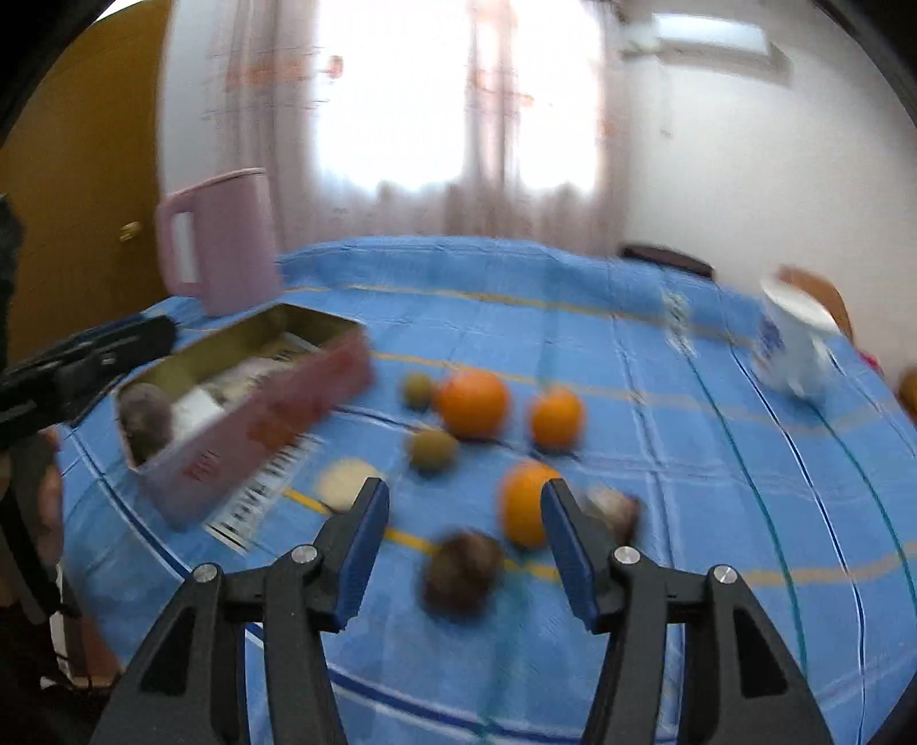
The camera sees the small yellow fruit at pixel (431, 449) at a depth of 19.3 cm.
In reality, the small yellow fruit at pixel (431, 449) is 2.7 cm wide.
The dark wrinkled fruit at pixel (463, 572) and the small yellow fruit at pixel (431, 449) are 8.3 cm apart.
